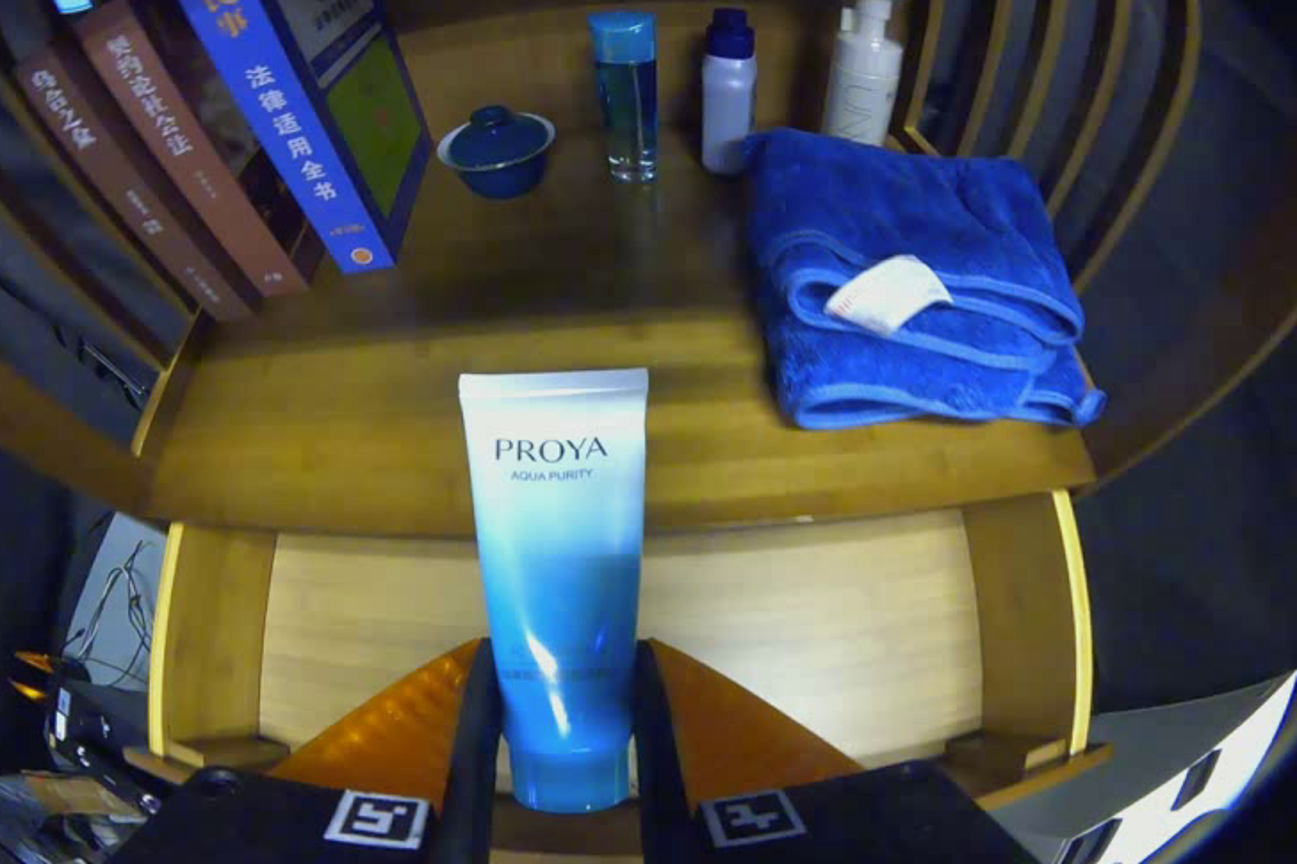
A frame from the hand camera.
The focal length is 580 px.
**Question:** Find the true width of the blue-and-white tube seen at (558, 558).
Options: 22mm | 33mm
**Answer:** 33mm

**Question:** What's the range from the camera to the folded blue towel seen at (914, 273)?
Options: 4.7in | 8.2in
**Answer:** 8.2in

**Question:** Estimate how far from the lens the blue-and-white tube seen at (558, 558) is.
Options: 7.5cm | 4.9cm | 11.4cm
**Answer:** 11.4cm

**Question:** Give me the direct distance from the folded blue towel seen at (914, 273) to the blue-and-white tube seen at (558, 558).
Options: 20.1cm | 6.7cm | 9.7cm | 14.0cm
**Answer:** 20.1cm

